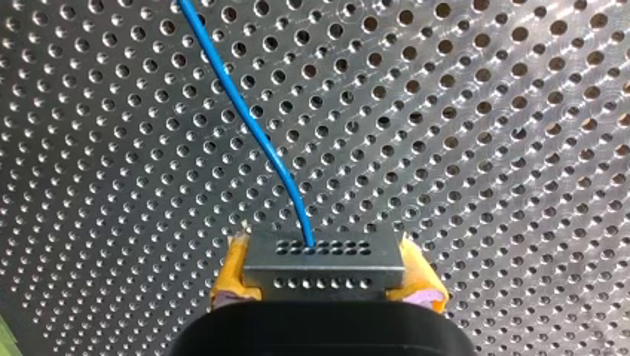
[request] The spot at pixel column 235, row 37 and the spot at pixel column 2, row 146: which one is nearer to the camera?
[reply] spot at pixel column 235, row 37
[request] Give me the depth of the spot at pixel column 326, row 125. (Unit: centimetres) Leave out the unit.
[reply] 29.1
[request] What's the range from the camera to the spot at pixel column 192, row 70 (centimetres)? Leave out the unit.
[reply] 28.3
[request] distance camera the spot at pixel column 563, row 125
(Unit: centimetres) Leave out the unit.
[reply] 27.2
